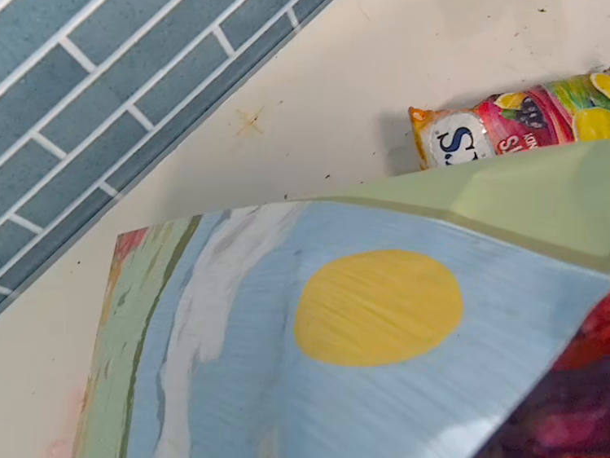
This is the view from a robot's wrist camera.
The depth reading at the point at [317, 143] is 16.4 inches.
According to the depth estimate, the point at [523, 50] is 15.4 inches from the camera.
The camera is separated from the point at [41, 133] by 15.7 inches.
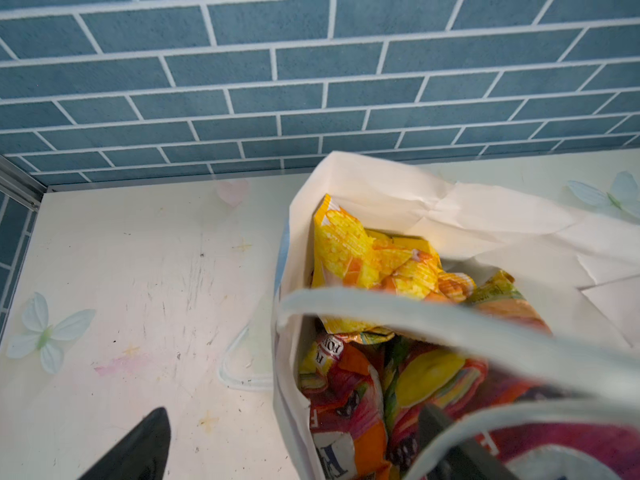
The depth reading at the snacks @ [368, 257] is 6.6 inches.
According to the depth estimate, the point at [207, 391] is 12.3 inches from the camera.
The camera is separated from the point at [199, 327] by 13.5 inches.
